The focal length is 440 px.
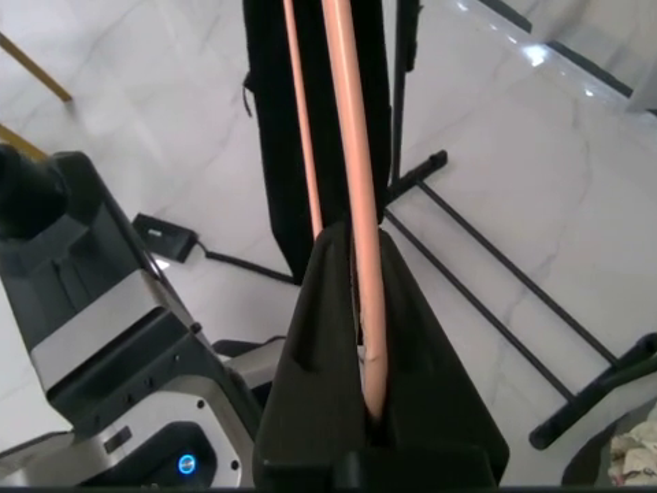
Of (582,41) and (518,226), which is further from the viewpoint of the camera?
(582,41)

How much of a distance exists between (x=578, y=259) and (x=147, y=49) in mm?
1710

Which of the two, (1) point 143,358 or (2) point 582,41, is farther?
(2) point 582,41

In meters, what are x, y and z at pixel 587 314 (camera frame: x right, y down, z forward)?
(0.645, 0.170, 1.122)

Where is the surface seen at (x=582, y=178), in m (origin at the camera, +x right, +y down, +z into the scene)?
(0.733, -0.196, 1.304)

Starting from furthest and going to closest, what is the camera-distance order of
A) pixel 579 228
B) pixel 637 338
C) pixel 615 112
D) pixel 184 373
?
pixel 615 112 → pixel 579 228 → pixel 637 338 → pixel 184 373

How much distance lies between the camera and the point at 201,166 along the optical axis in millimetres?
1439

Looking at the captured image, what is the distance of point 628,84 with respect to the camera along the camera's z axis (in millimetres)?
1386

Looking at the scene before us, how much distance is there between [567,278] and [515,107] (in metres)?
0.602

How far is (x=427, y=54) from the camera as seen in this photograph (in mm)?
1596

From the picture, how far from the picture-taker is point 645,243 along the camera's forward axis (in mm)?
1196

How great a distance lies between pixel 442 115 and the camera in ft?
4.793

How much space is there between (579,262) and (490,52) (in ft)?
2.706

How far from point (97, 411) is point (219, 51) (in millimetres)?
1579

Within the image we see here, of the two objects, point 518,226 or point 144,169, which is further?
point 144,169

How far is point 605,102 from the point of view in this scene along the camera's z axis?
4.667ft

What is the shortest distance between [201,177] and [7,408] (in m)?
0.845

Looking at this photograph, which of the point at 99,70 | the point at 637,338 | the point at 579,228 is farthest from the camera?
the point at 99,70

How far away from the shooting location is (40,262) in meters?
0.471

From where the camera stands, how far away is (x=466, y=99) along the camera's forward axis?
1485 mm

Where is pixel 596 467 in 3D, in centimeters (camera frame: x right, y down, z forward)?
(49.4, 41.0, 82.8)

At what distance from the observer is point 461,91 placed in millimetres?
1502

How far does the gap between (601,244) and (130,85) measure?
1.670 metres
